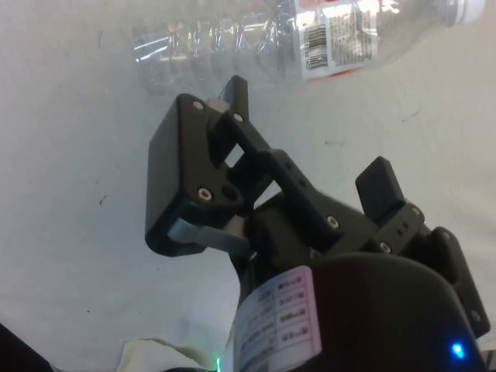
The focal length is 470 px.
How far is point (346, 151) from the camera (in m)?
0.44
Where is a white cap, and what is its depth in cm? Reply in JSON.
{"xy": [467, 15], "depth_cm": 30.2}
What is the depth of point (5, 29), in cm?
33.9
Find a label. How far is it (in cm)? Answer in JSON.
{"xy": [338, 30], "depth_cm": 28.9}
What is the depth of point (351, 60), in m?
0.30
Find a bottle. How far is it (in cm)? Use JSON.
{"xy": [271, 43], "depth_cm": 29.2}
